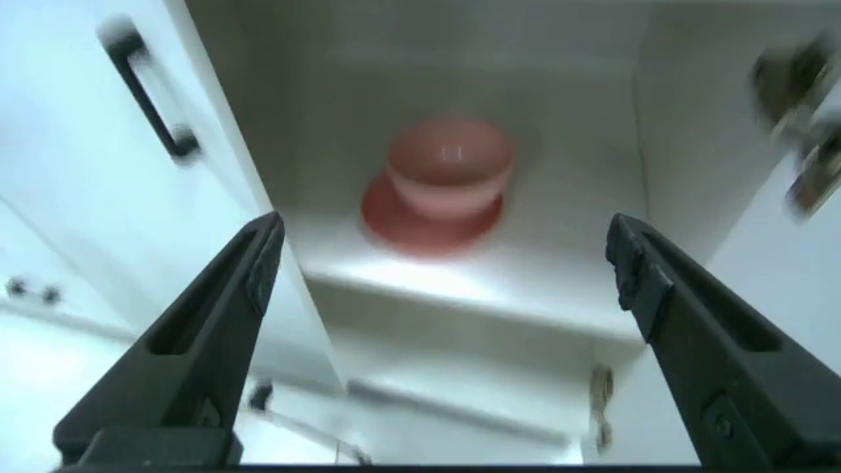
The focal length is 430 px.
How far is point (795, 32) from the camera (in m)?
0.25
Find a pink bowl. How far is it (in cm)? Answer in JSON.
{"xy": [451, 155], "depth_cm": 52.8}
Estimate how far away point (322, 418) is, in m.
0.76
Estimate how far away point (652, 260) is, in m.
0.10
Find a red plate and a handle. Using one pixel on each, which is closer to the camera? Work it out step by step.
Red plate: pixel (422, 237), depth ~ 47.0 cm
Handle: pixel (126, 45), depth ~ 27.9 cm
Comparison: 27.9 < 47.0
Answer: handle
